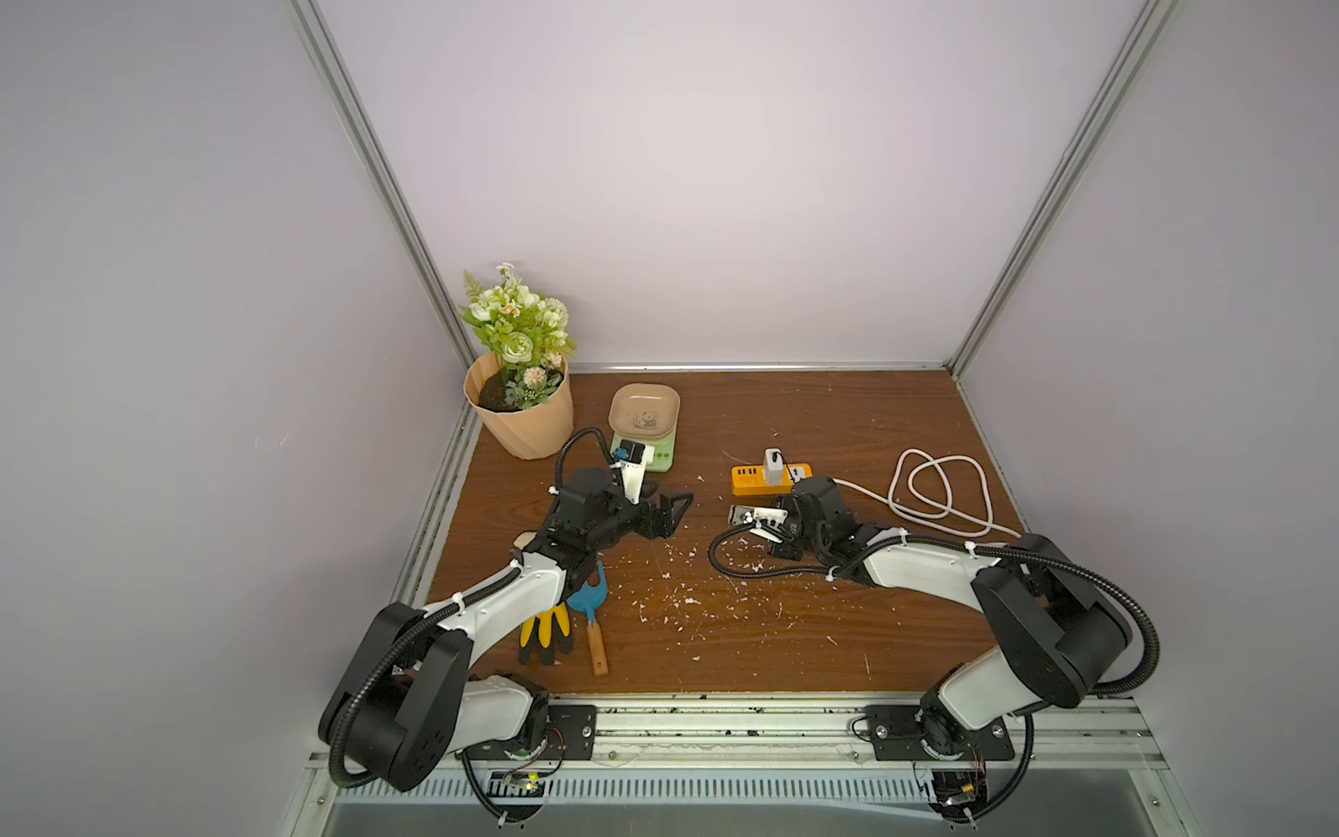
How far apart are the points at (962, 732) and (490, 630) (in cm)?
58.4
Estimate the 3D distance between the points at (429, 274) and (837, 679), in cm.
106.4
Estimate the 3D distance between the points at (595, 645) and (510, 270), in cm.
68.2
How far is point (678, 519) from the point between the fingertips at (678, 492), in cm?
7.3
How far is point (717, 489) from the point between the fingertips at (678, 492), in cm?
18.6
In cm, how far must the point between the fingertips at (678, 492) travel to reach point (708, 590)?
19.0
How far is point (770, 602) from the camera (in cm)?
87.6
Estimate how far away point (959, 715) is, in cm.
62.3
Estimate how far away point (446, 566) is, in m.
0.938
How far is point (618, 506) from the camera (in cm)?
75.5
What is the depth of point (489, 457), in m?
1.074
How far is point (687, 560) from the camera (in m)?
0.923
